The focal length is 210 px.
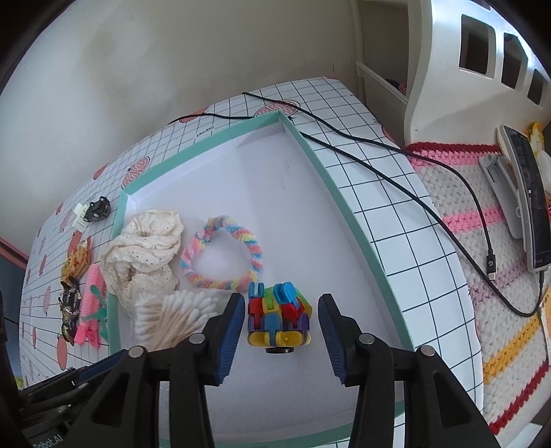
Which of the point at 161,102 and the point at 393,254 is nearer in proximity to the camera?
the point at 393,254

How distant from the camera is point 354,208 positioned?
6.78 inches

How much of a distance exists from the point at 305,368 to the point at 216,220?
13.3cm

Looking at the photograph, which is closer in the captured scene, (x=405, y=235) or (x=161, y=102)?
(x=405, y=235)

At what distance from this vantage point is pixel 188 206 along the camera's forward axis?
0.701 ft

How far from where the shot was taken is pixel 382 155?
7.49 inches

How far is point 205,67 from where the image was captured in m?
0.31

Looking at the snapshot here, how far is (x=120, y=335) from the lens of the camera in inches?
5.83

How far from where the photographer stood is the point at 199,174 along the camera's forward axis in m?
0.23

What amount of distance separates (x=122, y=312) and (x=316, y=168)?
235 millimetres

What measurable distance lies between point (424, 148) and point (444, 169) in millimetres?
34

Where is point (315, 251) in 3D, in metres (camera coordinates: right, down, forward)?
(0.028, 0.007, 0.161)

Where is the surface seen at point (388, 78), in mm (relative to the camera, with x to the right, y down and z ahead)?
(242, -365, 314)

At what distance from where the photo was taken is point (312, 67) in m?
0.34

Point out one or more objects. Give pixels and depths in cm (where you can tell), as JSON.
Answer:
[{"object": "multicoloured block toy", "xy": [279, 315], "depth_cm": 11.0}, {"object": "pastel hair ring", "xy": [222, 256]}]

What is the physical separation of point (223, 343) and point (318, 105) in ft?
1.00

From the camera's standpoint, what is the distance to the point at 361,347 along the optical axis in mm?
71

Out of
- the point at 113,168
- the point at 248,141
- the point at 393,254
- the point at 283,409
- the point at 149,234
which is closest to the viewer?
the point at 283,409
